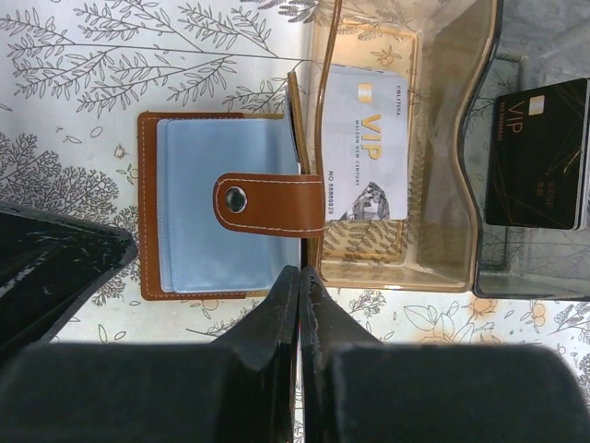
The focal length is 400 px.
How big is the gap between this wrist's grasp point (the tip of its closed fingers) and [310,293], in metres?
0.037

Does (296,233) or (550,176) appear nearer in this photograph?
(296,233)

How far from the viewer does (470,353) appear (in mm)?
33

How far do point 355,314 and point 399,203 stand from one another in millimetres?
74

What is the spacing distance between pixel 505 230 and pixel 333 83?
15.3 centimetres

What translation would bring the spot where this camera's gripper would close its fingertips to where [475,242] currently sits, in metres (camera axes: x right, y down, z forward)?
(0.086, -0.010, 0.042)

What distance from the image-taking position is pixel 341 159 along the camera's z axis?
23.4 cm

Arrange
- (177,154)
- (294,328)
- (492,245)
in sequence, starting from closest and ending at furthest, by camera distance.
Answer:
(294,328) → (177,154) → (492,245)

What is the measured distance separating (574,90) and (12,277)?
281mm

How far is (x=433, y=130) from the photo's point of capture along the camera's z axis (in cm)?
25.0

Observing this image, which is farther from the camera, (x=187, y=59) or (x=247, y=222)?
(x=187, y=59)

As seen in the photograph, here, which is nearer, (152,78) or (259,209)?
(259,209)

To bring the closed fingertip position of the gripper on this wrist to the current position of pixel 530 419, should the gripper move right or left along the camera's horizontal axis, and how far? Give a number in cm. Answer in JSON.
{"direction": "right", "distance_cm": 1.6}

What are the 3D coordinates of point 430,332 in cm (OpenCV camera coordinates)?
(9.0, 7.3, 26.0)

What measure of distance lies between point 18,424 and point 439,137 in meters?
0.251

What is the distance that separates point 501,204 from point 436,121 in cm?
7.1

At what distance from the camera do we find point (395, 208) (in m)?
0.241

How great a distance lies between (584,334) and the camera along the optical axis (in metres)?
0.285

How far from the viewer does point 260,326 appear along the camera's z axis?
0.288 feet

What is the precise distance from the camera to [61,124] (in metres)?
0.213

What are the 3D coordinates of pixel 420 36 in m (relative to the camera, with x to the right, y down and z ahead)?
(0.081, -0.118, 0.254)

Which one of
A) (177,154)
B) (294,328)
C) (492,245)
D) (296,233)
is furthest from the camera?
(492,245)

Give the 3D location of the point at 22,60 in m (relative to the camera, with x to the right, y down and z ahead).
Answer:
(-0.142, -0.084, 0.209)

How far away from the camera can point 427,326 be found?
259mm

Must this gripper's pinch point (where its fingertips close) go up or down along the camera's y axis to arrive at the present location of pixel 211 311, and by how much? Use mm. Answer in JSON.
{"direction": "down", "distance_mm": 32}

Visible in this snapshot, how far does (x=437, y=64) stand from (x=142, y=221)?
0.670 ft

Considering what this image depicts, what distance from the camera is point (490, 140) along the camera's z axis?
265mm
